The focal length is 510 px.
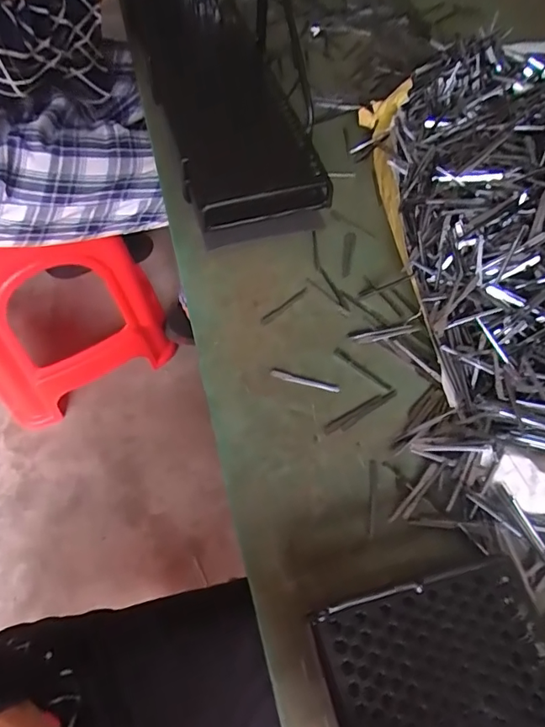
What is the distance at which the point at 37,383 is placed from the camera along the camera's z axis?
1.044m

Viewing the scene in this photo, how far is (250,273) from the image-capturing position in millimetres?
590

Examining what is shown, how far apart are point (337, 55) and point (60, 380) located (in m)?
0.794

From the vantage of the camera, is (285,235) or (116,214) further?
(116,214)

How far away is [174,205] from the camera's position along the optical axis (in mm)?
657

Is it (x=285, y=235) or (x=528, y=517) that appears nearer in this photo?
(x=528, y=517)

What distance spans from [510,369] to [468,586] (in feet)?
0.719

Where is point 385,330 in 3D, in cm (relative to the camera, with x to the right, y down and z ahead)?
(11.9, -3.5, 53.6)

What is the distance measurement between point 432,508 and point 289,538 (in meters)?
0.126

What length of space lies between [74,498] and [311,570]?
0.788 meters

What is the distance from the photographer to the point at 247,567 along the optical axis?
1.369 ft

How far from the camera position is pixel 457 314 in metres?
0.512

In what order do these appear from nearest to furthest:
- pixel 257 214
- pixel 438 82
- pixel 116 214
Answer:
pixel 257 214, pixel 438 82, pixel 116 214

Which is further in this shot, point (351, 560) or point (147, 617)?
point (147, 617)

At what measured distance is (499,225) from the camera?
511mm

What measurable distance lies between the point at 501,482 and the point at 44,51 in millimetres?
717

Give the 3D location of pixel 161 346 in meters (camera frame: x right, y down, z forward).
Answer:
(-0.264, -0.041, 1.203)

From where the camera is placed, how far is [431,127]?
0.608m

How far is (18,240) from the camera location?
78.6cm

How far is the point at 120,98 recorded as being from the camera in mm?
936

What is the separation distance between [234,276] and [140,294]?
0.585 meters

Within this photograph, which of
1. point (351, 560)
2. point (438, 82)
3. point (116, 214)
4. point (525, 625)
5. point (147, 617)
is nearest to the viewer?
point (525, 625)

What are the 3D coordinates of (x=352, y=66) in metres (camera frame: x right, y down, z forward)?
(0.128, -0.473, 0.810)
